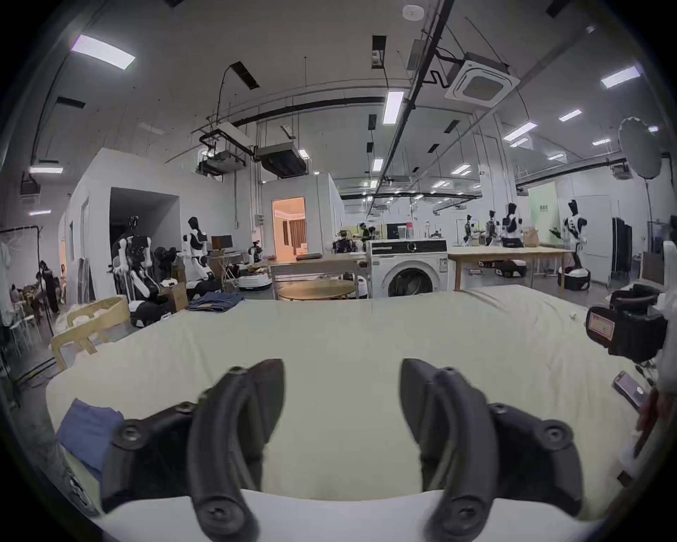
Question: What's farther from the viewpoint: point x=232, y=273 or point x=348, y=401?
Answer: Point x=232, y=273.

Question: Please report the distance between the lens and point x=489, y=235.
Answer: Roughly 430cm.

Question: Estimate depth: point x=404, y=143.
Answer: Roughly 744cm.

